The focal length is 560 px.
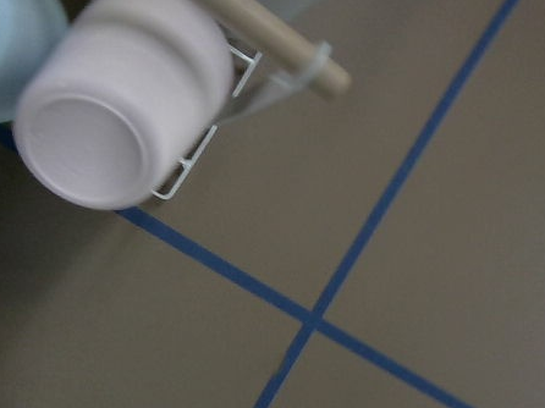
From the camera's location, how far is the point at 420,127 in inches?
16.27

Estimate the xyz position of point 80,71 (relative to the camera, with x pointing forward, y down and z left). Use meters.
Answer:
(0.191, -0.045, 0.065)

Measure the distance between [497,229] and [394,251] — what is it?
91 mm

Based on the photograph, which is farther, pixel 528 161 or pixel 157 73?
pixel 528 161

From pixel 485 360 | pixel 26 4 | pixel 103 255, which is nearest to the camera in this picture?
pixel 26 4

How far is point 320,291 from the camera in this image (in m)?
0.398

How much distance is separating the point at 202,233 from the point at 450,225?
18.9 cm

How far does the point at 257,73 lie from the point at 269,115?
2.8cm

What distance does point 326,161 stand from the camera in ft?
1.288

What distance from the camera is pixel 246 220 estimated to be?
37.8cm

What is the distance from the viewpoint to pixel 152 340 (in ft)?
1.194

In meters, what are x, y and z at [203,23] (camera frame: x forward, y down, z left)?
(0.222, -0.070, 0.027)

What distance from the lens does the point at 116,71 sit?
0.196 metres

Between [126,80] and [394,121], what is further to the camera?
[394,121]

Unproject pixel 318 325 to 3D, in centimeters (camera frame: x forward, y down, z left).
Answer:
(39.8, 8.6, -3.2)

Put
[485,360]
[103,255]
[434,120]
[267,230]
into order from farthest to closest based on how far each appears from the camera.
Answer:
[485,360]
[434,120]
[267,230]
[103,255]

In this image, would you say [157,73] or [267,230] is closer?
[157,73]

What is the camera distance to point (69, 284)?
346 millimetres

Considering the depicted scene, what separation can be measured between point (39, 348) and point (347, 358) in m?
0.208

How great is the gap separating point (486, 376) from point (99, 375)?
0.964 ft

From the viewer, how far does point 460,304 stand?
43.3 cm

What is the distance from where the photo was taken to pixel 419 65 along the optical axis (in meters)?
0.410

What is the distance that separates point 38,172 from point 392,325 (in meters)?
0.292
